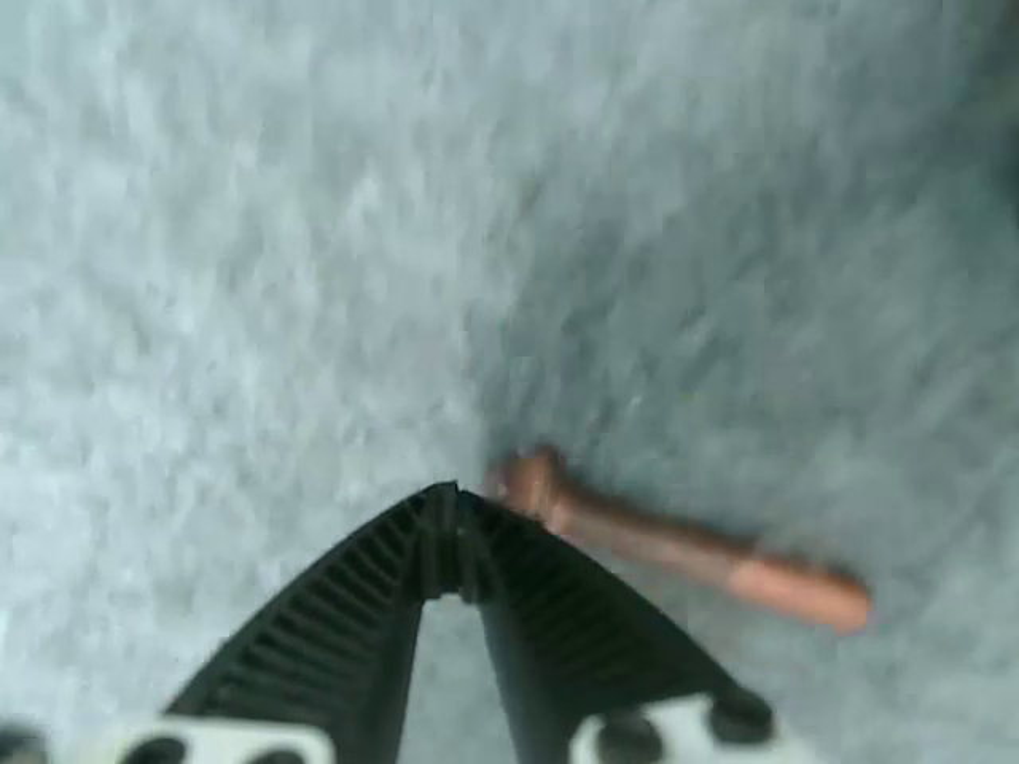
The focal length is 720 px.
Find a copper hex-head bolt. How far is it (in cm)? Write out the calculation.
Location: (535, 486)
Opposite edges: (497, 465), (863, 625)
Span in the image = sqrt((863 - 497)^2 + (625 - 465)^2) = 399 px
Real span ≈ 7.3 cm
Depth = focal length * real span / span in the image = 720 * 7.3 / 399 = 13.2 cm
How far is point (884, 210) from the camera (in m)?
0.099
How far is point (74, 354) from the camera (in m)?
0.125
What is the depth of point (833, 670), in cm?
15.1
